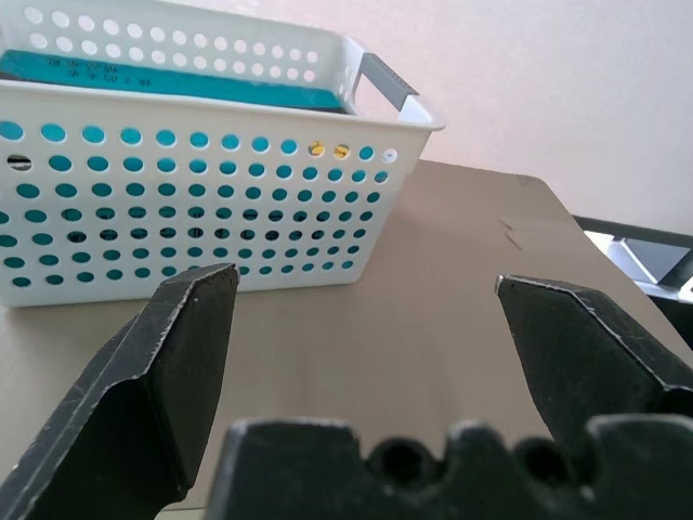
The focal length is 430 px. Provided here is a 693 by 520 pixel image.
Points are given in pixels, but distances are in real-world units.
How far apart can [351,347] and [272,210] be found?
9.1cm

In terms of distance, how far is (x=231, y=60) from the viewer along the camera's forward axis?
13.31 inches

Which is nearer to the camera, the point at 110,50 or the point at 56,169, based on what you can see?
the point at 56,169

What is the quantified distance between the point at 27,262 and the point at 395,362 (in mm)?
193

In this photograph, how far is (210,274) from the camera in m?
0.08

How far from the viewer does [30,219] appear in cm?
18.1

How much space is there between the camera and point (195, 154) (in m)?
0.19

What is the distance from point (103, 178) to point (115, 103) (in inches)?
1.41

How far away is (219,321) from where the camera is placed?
0.279 ft

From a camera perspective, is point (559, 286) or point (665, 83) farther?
point (665, 83)

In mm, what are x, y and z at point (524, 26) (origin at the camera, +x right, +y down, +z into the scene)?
(215, -275, 498)

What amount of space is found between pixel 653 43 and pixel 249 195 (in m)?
0.58

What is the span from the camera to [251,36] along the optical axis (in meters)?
0.33

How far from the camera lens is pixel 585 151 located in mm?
595

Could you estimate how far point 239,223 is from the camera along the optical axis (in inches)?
8.77

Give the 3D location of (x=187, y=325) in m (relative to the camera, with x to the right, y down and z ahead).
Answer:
(-0.025, 0.011, 0.069)

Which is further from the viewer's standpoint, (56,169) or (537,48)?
(537,48)

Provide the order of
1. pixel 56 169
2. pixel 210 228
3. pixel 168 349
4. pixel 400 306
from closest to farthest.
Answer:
1. pixel 168 349
2. pixel 56 169
3. pixel 210 228
4. pixel 400 306

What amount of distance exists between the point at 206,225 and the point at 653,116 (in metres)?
0.64

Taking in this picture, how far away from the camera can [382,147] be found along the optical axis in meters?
0.22

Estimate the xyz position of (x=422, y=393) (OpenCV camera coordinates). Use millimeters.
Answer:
(44, 73, 233)

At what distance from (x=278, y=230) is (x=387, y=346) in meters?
0.09

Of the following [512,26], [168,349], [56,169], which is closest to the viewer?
[168,349]
